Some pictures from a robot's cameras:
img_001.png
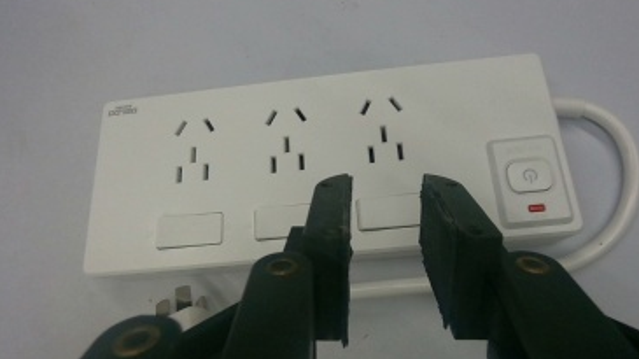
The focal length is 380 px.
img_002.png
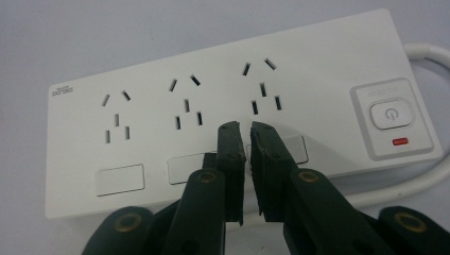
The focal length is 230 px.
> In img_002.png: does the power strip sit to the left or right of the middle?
right
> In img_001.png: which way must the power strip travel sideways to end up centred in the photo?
right
